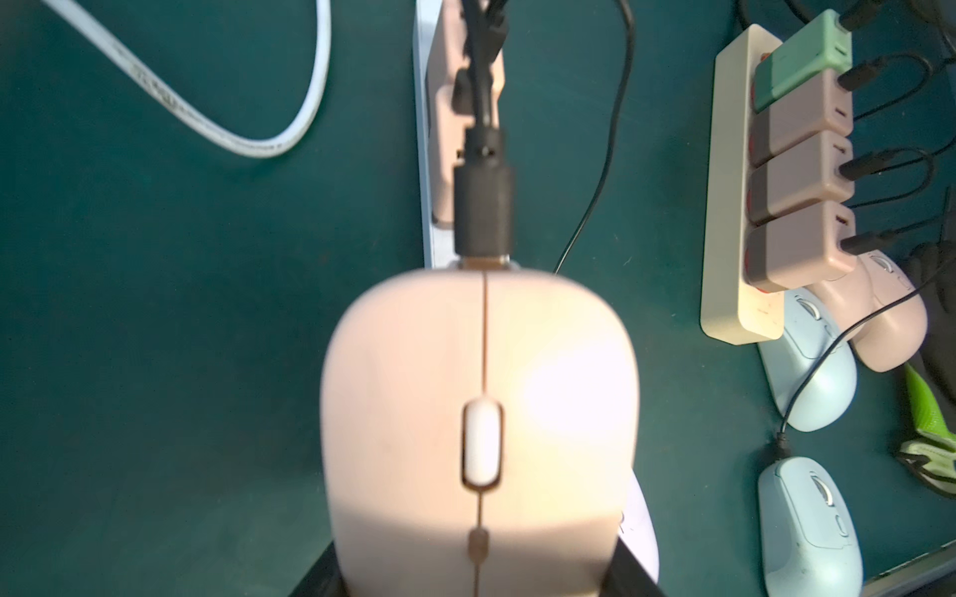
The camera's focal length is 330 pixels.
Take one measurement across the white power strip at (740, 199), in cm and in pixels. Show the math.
True size ~ 23.6 cm
Opposite edges: (739, 36), (742, 344)
Size in pixels = sqrt((742 - 739)**2 + (344 - 36)**2) = 308 px
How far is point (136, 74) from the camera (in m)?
0.139
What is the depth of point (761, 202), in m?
0.230
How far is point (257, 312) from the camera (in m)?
0.167
